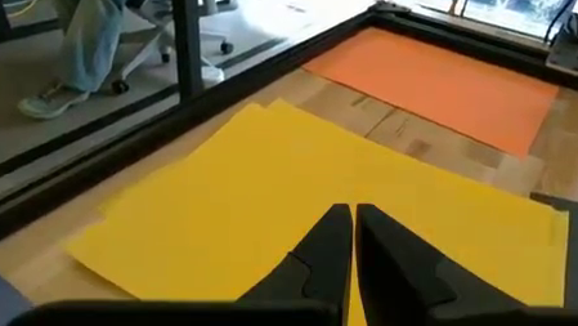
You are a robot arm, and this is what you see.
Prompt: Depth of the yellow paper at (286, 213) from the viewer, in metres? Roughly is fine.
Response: The yellow paper at (286, 213) has a depth from the camera of 0.34 metres.

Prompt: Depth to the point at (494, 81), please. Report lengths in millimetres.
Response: The range from the camera to the point at (494, 81) is 559 millimetres.

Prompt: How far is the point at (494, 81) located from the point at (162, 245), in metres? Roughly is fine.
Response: The estimated distance from the point at (162, 245) to the point at (494, 81) is 0.49 metres.

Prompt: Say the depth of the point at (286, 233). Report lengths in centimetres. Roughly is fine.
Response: Along the camera's viewing axis, the point at (286, 233) is 32 centimetres out.

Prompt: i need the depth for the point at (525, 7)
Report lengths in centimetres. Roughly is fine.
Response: Along the camera's viewing axis, the point at (525, 7) is 282 centimetres out.

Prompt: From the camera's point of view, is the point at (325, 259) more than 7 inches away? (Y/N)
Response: N

